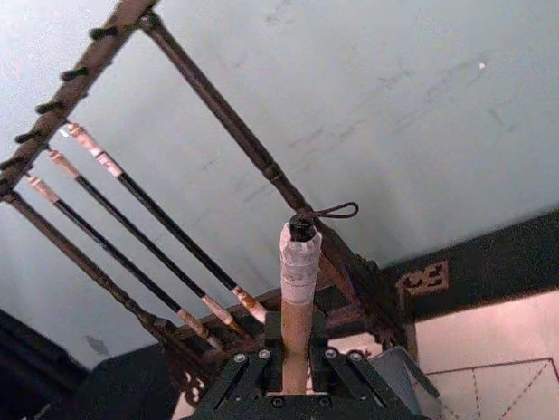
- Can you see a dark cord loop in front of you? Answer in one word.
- Yes
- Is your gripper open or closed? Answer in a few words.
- Closed around a stick
- How far into the scene is the handle located at 298,290, counting from the camera (mm)? No need to be exact. Answer in a sentence.
- From where the picture was taken, the handle located at 298,290 is about 137 millimeters away.
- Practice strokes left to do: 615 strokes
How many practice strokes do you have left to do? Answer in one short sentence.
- I have 615 strokes left to do.
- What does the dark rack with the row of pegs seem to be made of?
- The rack seems to be made of dark wood.
